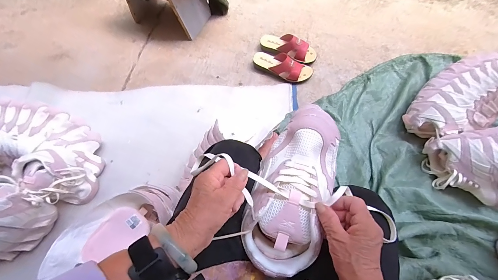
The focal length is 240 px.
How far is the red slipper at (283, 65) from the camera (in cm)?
92.0
